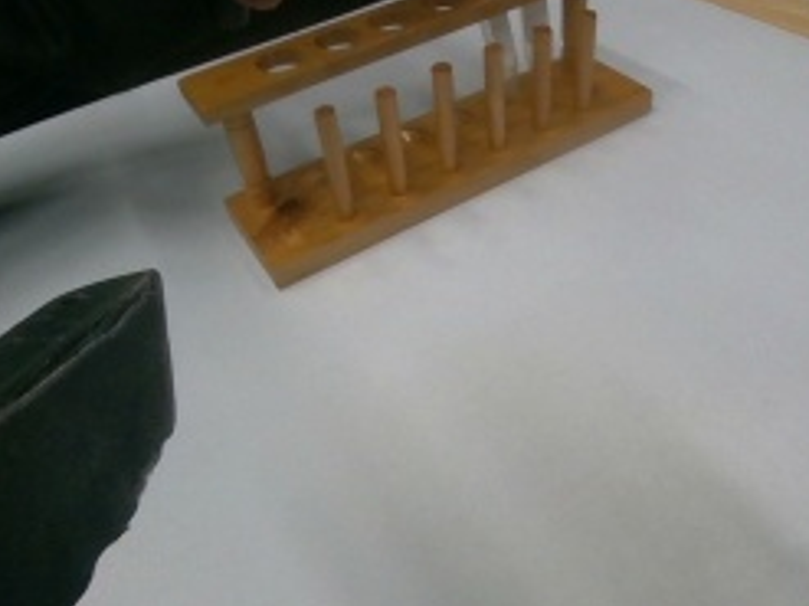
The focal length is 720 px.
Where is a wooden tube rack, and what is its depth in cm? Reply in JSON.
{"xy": [316, 211], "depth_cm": 35.6}
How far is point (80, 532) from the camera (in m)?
0.07
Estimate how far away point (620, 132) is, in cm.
40.8
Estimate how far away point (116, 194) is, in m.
0.41
